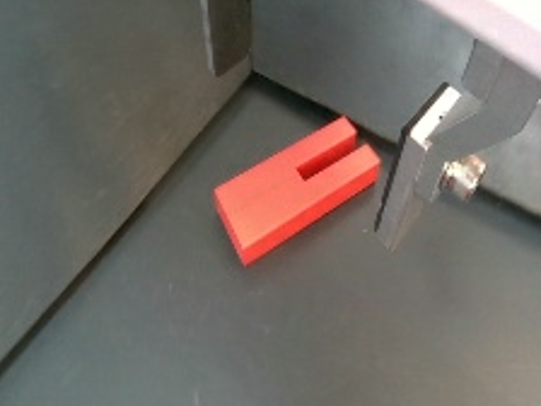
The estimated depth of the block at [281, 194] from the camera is 0.23 metres.
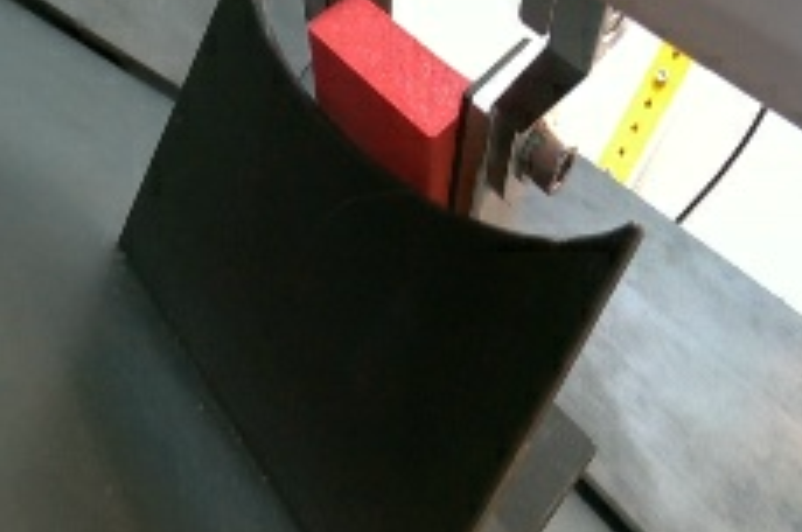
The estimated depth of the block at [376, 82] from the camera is 0.12 metres.
